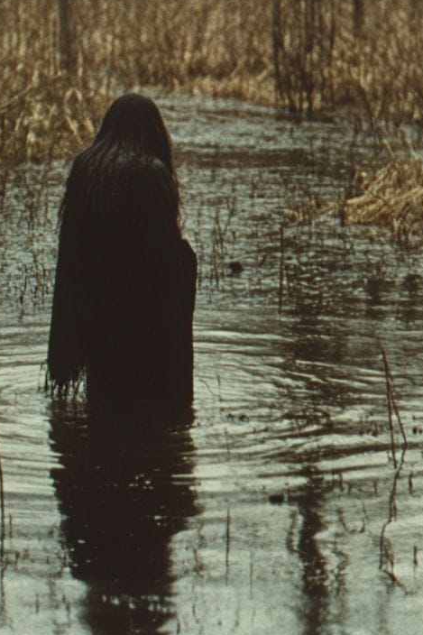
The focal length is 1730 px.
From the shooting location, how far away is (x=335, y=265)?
901cm

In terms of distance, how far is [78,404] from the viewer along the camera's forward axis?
6009mm

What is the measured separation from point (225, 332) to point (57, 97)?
20.9 ft

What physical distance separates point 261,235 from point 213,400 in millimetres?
3741

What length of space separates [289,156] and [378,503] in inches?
328

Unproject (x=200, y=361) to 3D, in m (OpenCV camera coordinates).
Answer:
(-0.04, 0.17, 6.85)

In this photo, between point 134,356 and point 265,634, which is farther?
point 134,356

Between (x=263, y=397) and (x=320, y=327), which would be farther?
(x=320, y=327)

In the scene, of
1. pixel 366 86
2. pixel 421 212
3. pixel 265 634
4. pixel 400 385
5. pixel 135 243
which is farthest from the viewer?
pixel 366 86

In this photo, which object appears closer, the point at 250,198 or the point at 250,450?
the point at 250,450

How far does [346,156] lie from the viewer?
13.0 meters

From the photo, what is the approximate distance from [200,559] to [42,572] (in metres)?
0.42

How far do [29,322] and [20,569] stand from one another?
9.98 feet

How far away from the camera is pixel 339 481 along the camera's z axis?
5.29m

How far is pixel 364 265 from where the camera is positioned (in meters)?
9.02

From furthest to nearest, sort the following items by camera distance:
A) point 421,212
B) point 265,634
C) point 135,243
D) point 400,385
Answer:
1. point 421,212
2. point 400,385
3. point 135,243
4. point 265,634

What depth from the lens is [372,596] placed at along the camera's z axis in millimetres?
4337

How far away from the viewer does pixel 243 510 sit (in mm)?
5020

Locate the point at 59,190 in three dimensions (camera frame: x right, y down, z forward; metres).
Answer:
(-1.00, -0.83, 11.38)

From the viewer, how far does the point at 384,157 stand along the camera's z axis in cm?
1262

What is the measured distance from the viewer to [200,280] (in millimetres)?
8476

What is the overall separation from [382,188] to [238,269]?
2180 mm

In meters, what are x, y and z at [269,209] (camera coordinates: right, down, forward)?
(0.36, -0.67, 10.83)
